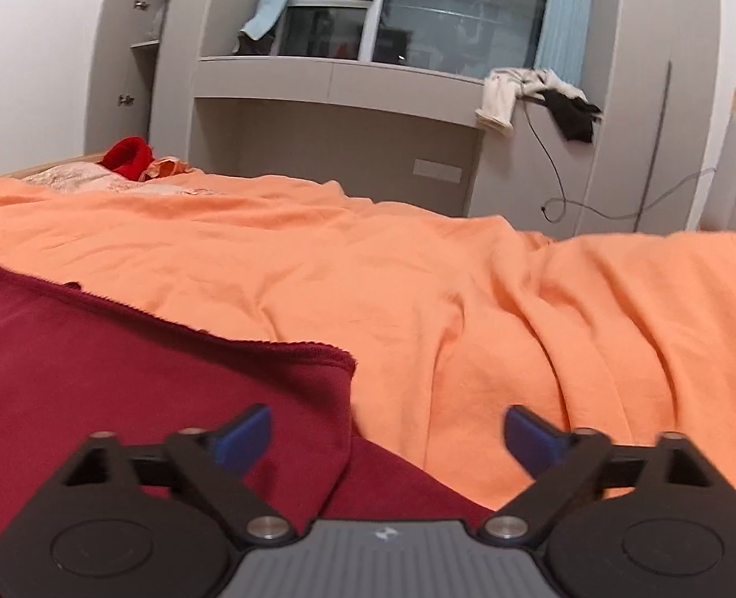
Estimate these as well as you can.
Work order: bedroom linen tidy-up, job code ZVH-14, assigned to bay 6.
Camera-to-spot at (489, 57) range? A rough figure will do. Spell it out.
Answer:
Two hundred nine centimetres.
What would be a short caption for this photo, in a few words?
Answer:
Maroon cloth on an orange bed
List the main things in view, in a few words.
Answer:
Orange cover, maroon fabric, window, curtain, cable, gripper
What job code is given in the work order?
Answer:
The job code is ZVH-14.
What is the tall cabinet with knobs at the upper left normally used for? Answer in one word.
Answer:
Storage
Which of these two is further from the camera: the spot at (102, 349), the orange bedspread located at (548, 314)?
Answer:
The orange bedspread located at (548, 314).
